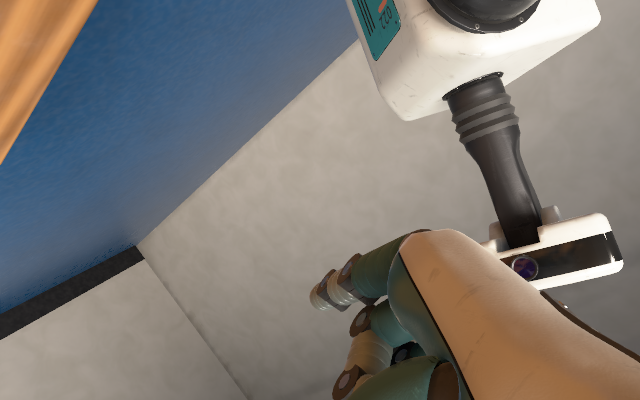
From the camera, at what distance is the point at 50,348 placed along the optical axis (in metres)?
5.312

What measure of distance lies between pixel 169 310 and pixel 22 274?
105.93 inches

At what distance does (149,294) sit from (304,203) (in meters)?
2.941

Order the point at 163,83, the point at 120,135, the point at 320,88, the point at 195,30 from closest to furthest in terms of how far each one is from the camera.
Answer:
1. the point at 195,30
2. the point at 163,83
3. the point at 120,135
4. the point at 320,88

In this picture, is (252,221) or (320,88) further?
(252,221)

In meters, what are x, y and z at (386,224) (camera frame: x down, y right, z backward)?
(0.278, 0.755, -5.060)

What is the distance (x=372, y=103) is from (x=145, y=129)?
2.460 metres

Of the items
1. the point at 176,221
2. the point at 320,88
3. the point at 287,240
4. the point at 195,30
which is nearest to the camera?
the point at 195,30

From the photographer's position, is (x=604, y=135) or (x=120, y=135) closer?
(x=120, y=135)

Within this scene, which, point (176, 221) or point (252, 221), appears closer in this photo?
point (252, 221)

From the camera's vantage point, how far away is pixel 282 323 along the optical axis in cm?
619.8

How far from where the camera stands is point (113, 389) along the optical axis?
557.4 cm

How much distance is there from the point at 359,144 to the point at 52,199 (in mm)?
2980

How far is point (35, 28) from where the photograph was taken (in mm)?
426

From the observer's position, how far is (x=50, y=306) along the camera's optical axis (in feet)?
18.146

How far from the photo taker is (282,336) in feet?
20.587

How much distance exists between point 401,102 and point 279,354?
250.39 inches

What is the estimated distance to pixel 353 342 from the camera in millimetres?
175

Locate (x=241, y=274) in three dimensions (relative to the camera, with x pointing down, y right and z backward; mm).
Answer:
(1042, -1098, -6233)

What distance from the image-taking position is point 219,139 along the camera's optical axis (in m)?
4.530

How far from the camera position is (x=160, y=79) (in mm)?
2529

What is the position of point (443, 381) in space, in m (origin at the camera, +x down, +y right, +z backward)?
(0.037, 0.025, -0.091)

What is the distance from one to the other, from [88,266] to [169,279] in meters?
1.254
